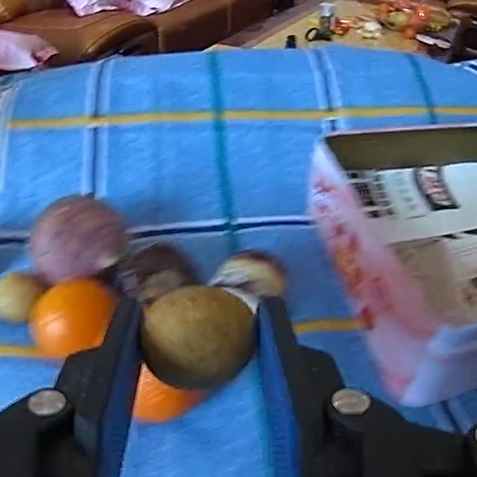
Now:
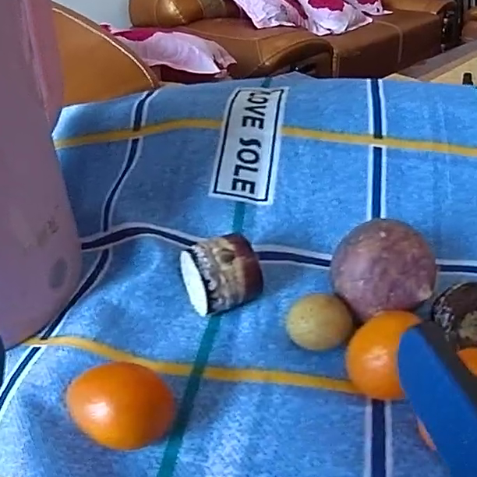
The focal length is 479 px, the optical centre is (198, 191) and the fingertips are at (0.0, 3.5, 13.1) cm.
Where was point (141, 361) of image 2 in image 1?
out of view
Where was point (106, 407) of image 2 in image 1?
out of view
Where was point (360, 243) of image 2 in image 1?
[44, 220]
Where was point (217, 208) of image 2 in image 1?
out of view
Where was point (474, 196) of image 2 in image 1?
[197, 159]
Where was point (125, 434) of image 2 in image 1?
out of view
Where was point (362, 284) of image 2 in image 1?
[49, 257]
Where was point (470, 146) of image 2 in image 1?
[193, 111]
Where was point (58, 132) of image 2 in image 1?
out of view
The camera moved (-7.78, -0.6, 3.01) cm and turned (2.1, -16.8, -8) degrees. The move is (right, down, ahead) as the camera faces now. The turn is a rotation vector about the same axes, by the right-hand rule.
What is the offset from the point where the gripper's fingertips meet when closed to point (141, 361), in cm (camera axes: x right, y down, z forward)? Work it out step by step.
Match in image 1: out of view, so can't triangulate
Depth ≈ 19.7 cm
Right of the camera ≈ -2.5 cm
Down from the camera ≈ 7.3 cm
From the fingertips = (right, down, depth) - fingertips = (-2.5, 7.3, 19.7) - (0.0, 3.5, 13.1) = (-2.5, 3.8, 6.6) cm
Between the fingers? no
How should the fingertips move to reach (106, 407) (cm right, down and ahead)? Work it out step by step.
Match in image 1: out of view, so can't triangulate
Depth ≈ 15.2 cm
Right of the camera ≈ -3.2 cm
Down from the camera ≈ 7.5 cm
From the fingertips = (right, down, depth) - fingertips = (-3.2, 7.5, 15.2) - (0.0, 3.5, 13.1) = (-3.2, 4.0, 2.1) cm
Between the fingers? no
